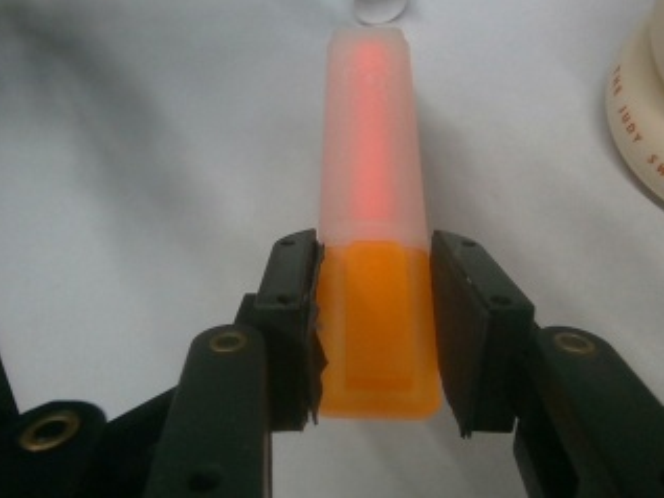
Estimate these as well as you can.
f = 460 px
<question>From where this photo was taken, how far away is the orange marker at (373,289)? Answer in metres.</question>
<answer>Roughly 0.081 metres</answer>
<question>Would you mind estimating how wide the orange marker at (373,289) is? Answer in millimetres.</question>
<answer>Roughly 21 millimetres</answer>
